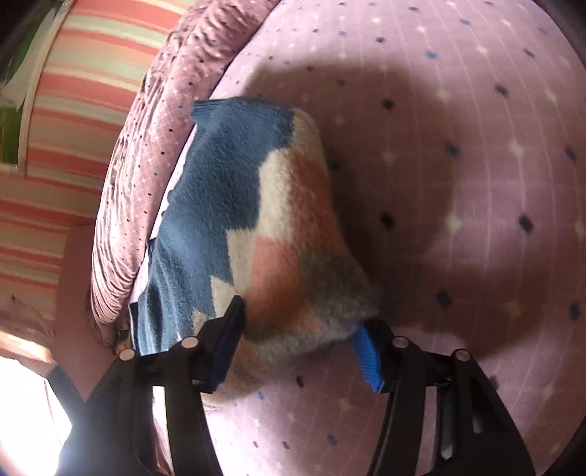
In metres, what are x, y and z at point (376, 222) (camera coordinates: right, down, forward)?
(0.042, -0.009, 0.108)

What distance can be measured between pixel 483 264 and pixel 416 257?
33 mm

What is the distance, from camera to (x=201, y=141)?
0.567ft

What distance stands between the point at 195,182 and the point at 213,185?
1.12 inches

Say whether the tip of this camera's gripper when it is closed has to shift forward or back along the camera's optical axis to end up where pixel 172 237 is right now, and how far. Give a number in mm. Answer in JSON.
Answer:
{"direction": "forward", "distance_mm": 69}

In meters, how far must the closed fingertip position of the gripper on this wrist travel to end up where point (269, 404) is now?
0.093

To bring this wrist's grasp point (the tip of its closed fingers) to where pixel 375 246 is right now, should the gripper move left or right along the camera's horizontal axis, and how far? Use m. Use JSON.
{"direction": "right", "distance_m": 0.040}

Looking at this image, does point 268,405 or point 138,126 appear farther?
point 138,126

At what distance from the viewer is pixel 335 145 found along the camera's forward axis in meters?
0.132

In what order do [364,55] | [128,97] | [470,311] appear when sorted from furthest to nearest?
[128,97]
[364,55]
[470,311]

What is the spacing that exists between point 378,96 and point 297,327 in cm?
13.6

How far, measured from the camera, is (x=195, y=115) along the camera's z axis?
207 mm

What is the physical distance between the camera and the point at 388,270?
0.100 metres

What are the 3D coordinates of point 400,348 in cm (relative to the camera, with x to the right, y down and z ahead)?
(3.9, 3.9, 6.8)

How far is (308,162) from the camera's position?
3.88 inches

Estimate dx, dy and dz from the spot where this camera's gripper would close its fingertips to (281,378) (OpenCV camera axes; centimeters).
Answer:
(-1.0, 6.0, 0.8)

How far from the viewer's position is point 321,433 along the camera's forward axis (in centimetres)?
10.6

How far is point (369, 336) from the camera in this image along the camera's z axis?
0.079 m

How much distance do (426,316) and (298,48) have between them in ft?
0.866

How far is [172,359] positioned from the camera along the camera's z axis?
6.2 centimetres

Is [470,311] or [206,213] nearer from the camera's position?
[470,311]

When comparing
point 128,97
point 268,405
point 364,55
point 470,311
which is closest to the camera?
point 470,311

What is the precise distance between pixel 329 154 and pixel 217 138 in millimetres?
85

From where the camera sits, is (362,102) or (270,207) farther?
(362,102)

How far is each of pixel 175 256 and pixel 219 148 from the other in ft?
0.375

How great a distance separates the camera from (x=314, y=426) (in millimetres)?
111

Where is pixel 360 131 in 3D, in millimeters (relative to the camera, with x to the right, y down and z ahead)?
(40, -65, 119)
